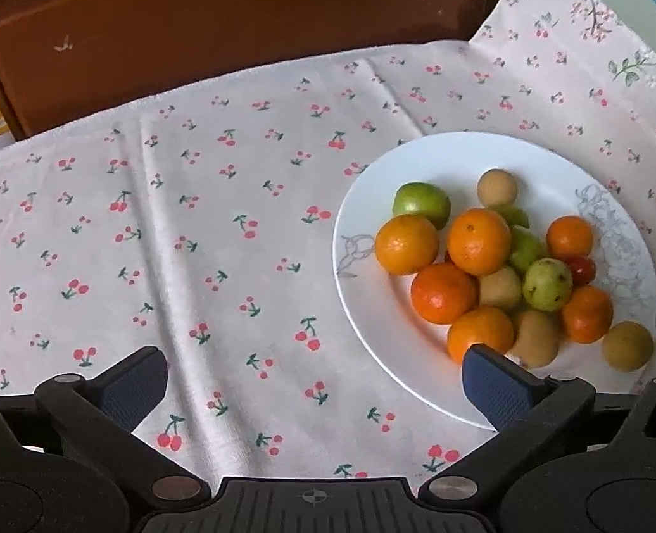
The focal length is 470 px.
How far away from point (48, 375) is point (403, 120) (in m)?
0.291

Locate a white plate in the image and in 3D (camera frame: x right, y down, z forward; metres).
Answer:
(548, 181), at (0.151, -0.056, 0.295)

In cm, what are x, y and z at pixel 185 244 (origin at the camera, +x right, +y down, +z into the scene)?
(-8.3, -1.3, 27.0)

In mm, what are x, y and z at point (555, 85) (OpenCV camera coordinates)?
(192, -149, 343)

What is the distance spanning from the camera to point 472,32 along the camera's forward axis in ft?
1.322

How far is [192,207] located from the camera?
0.933ft

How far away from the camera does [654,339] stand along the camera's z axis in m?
0.233

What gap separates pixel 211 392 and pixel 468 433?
127mm

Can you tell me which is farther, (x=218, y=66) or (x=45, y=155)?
(x=218, y=66)

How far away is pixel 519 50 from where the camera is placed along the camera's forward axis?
0.364 meters

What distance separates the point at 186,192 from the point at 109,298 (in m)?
0.085

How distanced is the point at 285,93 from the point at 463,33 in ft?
0.634

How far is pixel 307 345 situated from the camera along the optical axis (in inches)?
9.43

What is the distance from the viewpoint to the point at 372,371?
23.2 cm

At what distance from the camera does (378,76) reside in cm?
35.9

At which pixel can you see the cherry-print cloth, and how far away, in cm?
(125,242), 27.0 cm

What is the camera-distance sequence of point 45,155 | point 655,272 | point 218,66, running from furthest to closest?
point 218,66
point 45,155
point 655,272

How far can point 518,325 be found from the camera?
21.7cm

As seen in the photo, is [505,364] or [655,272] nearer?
[505,364]
